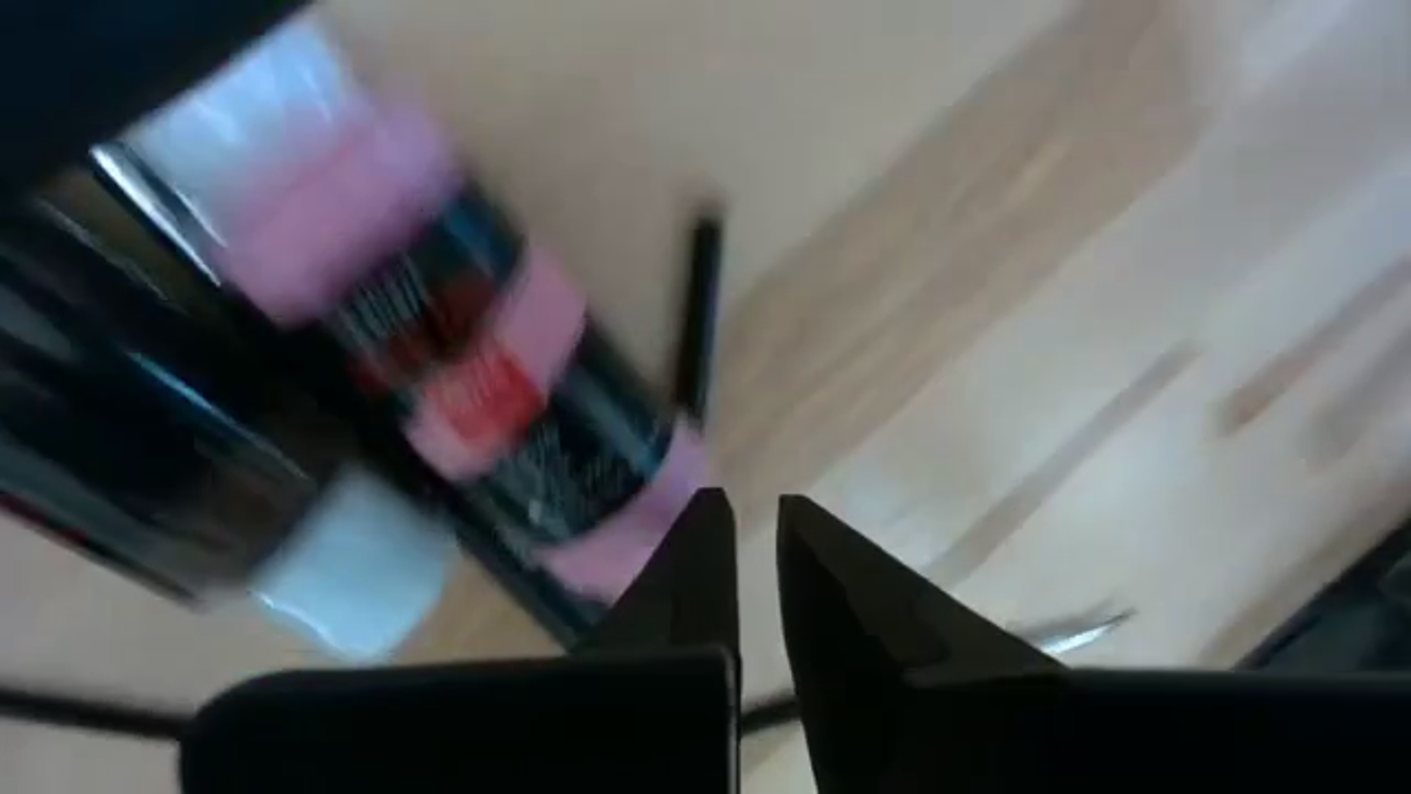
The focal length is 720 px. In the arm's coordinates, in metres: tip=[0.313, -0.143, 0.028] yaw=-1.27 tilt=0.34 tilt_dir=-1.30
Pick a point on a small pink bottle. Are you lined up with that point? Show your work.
Small pink bottle: at (466, 376)
Spot straight below the gripper: (697, 436)
Error right in the picture ≈ -0.041 m
Error up in the picture ≈ 0.029 m
Picture right, in the arm's axes = (cos(yaw), sin(yaw)) = (cos(-1.27), sin(-1.27)) = (0.296, -0.955)
Picture up, in the arm's axes = (-sin(yaw), cos(yaw)) = (0.955, 0.296)
Move = error right * picture right + error up * picture up = -0.041 * (0.296, -0.955) + 0.029 * (0.955, 0.296) = (0.016, 0.048) m
Goal = tip + move = (0.313, -0.143) + (0.016, 0.048) = (0.329, -0.095) m
Length of the move = sqrt(0.016^2 + 0.048^2) = 0.051 m
Lined up (within 0.02 m)? 0.051 >= 0.02, so no
